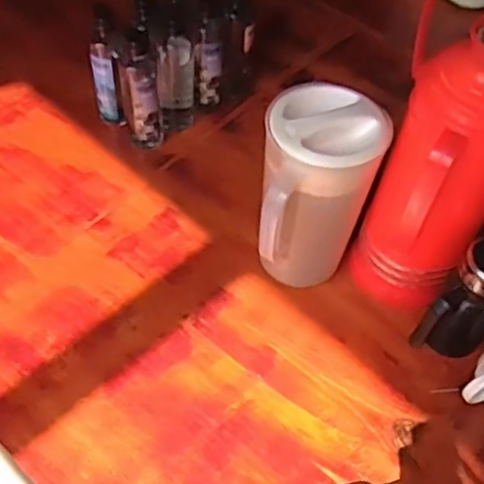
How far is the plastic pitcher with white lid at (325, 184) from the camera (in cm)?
77.0
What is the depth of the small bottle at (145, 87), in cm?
93.1
